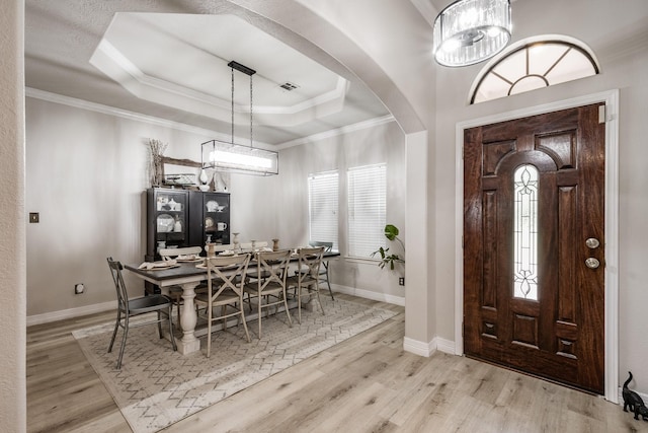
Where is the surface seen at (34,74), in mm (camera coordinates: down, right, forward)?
(-1576, -3213, 3383)

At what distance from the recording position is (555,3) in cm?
242

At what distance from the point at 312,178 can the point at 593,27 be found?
4.37m

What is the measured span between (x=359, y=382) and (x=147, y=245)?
389 centimetres

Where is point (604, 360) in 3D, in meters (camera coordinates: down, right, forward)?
(1.05, 2.05, 2.22)

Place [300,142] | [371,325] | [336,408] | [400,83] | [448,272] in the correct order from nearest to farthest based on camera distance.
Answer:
[336,408], [400,83], [448,272], [371,325], [300,142]

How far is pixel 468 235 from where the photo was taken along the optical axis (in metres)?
2.87

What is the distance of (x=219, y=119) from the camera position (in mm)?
4949

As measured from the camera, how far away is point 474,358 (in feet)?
9.32

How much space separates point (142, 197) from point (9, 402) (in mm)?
4476

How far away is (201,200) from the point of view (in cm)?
495

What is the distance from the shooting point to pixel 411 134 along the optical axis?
3053 mm

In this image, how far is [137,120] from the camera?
4.65 metres

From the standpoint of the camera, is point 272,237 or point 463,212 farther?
point 272,237

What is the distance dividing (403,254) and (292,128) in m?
2.86

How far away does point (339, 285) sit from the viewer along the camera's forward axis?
549 cm

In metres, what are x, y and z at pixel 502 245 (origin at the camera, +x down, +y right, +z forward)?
(0.26, 1.57, 2.68)

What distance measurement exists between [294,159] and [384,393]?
4.78 meters

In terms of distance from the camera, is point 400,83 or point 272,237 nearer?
point 400,83

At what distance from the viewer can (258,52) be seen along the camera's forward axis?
3389mm

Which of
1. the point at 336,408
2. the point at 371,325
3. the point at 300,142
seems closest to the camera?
the point at 336,408

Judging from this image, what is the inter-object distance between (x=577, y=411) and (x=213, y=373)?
9.01 feet

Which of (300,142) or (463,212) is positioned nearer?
(463,212)
